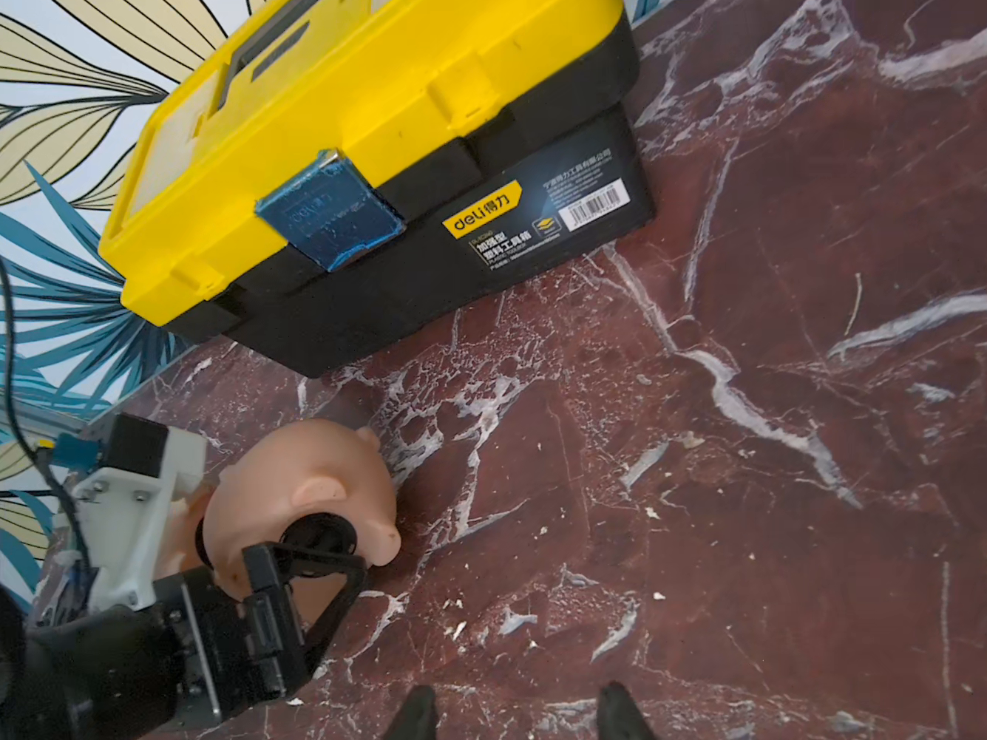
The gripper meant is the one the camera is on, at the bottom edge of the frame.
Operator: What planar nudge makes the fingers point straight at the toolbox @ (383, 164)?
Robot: The offset is 7.1 centimetres left and 8.5 centimetres up.
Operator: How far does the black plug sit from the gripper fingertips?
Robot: Looks like 22.3 centimetres.
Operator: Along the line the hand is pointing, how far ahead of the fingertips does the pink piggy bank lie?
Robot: Close to 19.0 centimetres.
